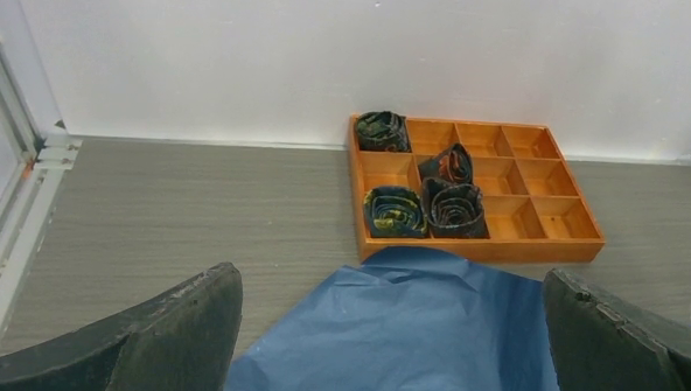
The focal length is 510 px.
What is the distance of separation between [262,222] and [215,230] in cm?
6.1

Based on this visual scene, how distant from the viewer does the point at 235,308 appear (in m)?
0.148

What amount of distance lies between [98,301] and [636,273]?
718mm

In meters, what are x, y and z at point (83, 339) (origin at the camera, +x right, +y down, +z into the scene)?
(-0.047, 0.026, 0.094)

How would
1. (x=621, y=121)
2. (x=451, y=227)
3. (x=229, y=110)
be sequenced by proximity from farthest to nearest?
(x=621, y=121) > (x=229, y=110) > (x=451, y=227)

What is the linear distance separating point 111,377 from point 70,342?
0.013 metres

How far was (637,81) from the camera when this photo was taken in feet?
2.587

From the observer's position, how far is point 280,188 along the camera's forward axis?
29.53 inches

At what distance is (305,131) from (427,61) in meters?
0.223

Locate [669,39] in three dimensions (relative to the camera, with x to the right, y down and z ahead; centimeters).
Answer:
(49.9, -24.2, 73.5)

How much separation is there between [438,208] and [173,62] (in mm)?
416

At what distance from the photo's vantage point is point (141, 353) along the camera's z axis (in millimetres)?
96

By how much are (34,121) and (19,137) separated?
2.9cm

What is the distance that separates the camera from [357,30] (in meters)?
0.708

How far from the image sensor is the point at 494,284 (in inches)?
24.50

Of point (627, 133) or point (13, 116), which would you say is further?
point (627, 133)

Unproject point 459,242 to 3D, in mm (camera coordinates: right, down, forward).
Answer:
(150, 61, 647)

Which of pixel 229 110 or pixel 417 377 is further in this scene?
pixel 229 110

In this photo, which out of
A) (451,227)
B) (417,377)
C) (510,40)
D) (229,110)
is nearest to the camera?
(417,377)

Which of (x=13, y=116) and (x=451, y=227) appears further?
(x=13, y=116)

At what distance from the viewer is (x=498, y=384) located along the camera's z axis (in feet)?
1.803

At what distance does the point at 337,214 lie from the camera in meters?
0.726

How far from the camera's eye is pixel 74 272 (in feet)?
2.056
